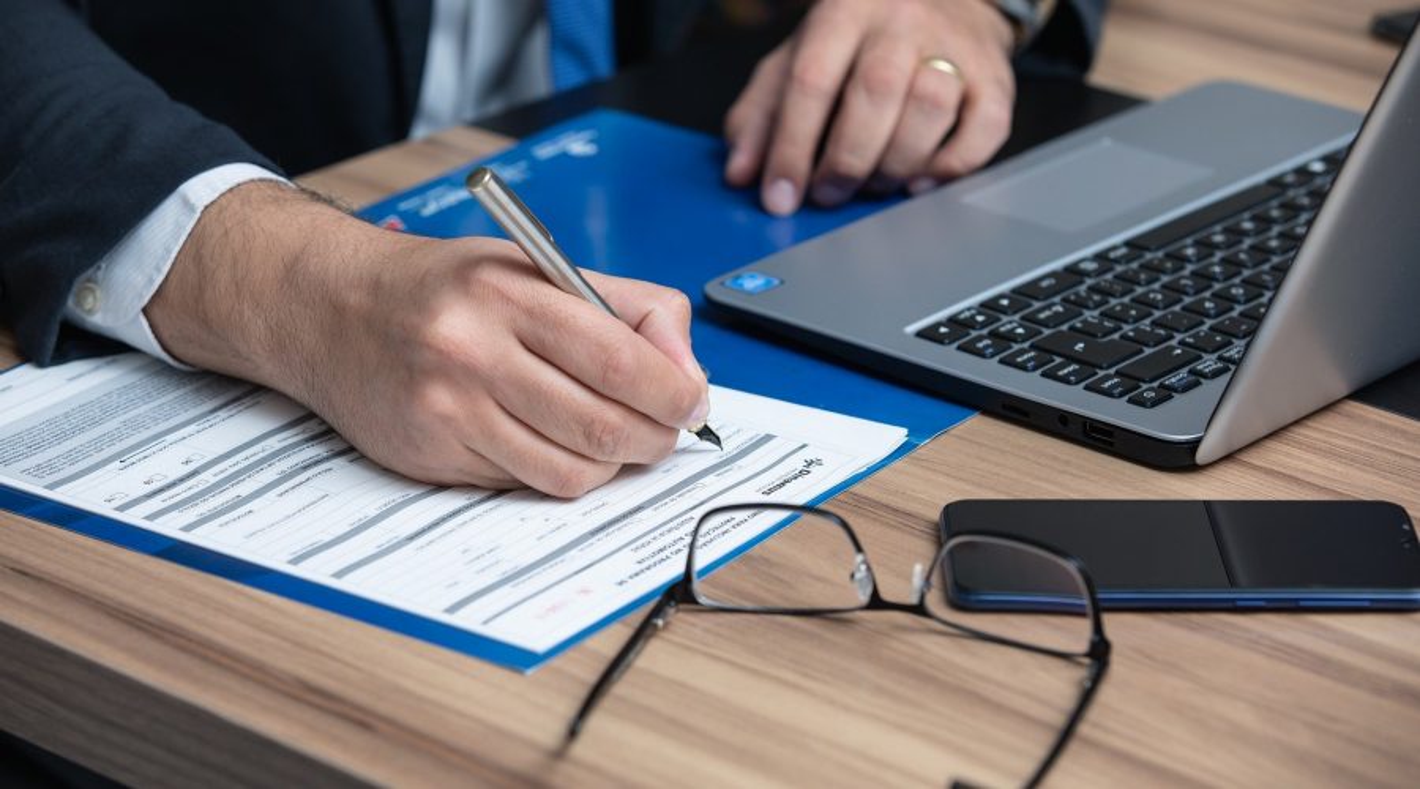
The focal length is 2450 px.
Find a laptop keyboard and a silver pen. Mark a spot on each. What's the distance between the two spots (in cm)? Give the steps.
Laptop keyboard: pixel (1154, 299), depth ≈ 111.3 cm
Silver pen: pixel (543, 250), depth ≈ 98.5 cm
Gap across the image ≈ 26.9 cm
Depth gap = 111.3 - 98.5 = 12.8 cm
Total distance = sqrt(gap across the image^2 + depth gap^2) = sqrt(26.9^2 + 12.8^2) = 29.8 cm
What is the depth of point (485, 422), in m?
0.991
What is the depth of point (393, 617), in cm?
92.4
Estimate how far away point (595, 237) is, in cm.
124.6
